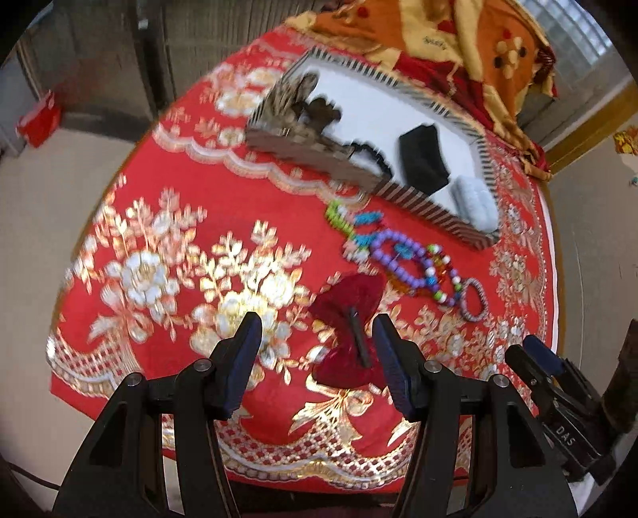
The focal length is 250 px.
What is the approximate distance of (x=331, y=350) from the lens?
19.4 centimetres

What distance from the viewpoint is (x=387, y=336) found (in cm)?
9.9

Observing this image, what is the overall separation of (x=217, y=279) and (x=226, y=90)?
25.1cm

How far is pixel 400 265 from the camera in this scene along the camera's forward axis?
0.24m

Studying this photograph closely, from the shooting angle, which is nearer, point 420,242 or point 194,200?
point 194,200

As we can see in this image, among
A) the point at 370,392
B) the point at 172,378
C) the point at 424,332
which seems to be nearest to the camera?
the point at 172,378

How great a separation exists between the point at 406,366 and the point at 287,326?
137 mm

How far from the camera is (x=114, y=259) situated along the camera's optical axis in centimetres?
17.5

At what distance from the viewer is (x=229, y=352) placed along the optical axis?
87mm

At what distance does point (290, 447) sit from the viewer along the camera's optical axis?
0.562 feet

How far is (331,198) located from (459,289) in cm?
18.0

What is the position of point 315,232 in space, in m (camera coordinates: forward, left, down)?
(0.231, 0.001, -0.027)

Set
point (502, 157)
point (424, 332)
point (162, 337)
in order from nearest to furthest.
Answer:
point (162, 337) → point (424, 332) → point (502, 157)

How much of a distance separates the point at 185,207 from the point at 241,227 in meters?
0.06

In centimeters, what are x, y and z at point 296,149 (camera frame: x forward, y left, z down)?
(22.4, 1.9, -10.9)

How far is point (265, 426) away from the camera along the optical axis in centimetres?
17.3

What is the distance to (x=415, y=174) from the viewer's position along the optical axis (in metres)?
0.25

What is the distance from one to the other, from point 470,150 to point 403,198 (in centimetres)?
25.2

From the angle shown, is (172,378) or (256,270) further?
(256,270)

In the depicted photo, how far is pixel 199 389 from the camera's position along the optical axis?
2.54 inches

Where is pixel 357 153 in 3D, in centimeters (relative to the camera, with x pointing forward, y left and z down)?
(26.8, -4.9, -12.7)

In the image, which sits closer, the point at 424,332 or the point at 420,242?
the point at 424,332

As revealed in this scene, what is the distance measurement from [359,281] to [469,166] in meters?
0.31
